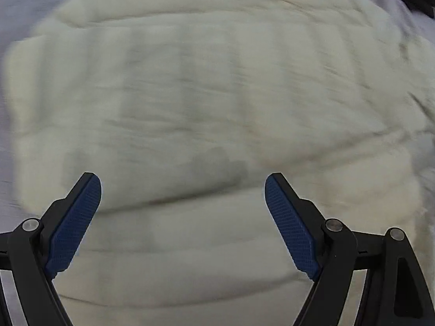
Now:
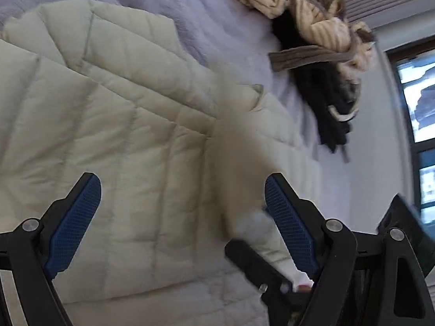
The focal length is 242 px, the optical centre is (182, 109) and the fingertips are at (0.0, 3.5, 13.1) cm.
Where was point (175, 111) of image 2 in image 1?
[190, 18]
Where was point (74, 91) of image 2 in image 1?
[87, 38]
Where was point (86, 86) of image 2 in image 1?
[94, 32]
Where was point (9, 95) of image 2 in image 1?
[40, 60]
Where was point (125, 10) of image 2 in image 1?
out of view
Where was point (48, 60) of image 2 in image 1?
[63, 32]
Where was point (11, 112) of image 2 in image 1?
[47, 70]
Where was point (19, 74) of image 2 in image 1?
[44, 46]
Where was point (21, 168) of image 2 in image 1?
[63, 101]
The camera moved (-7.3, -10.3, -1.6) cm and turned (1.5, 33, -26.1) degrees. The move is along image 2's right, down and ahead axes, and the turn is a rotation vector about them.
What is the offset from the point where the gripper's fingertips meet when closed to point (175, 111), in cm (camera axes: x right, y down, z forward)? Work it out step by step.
Match in image 1: (190, 18)
Lens distortion: small
Corrected for the turn = (190, 18) rotated by (-1.5, -33, 26.1) degrees = (89, -4)
Disparity in y = -4 - 111 = -115 px
Pixels from centre = -4 - 109 = -113 px
Depth = (focal length * move down - pixels from centre * move ahead) / disparity = (242 * (-10.3) - (-113) * (-1.6)) / (-115) = (-2492.6 - 180.8) / (-115) = -2673.4 / (-115) = 23.2 cm
Right of the camera = (x - centre x) * depth / focal length = (175 - 182) * 23.2 / 242 = -0.7 cm
Down from the camera = (y - centre y) * depth / focal length = (111 - 109) * 23.2 / 242 = 0.2 cm
From the fingertips = (right, down, depth) - fingertips = (-0.7, 0.2, 23.2) - (0.0, 3.5, 13.1) = (-0.7, -3.3, 10.1) cm
Between the fingers? no
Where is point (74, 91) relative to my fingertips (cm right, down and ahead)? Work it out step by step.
Match in image 1: (87, 38)
Lens distortion: too large to triangulate
Depth ≈ 15.1 cm
Right of the camera ≈ -7.3 cm
Down from the camera ≈ -1.2 cm
From the fingertips = (right, down, depth) - fingertips = (-7.3, -1.2, 15.1) - (0.0, 3.5, 13.1) = (-7.3, -4.7, 2.0) cm
Between the fingers? no
